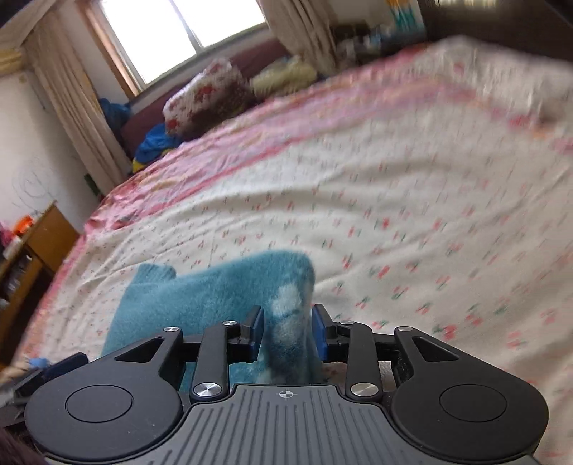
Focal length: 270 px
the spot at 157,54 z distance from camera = 1710 millimeters
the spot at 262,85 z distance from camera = 1363 millimeters
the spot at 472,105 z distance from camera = 427 millimeters
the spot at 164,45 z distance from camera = 1668 millimeters
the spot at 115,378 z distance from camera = 53 millimeters
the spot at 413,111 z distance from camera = 494 millimeters
